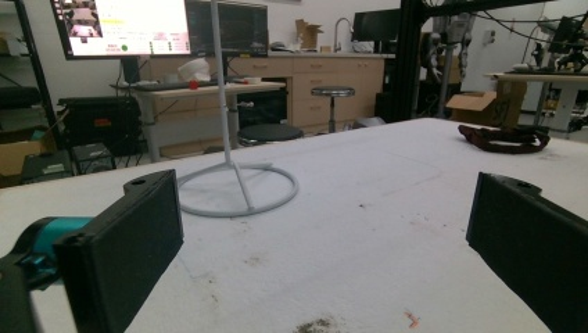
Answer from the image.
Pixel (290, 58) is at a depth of 9.3 feet.
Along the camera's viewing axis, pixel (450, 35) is 11.1 feet out.
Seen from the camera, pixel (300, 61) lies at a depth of 9.5 feet.
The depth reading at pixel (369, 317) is 0.5 feet.
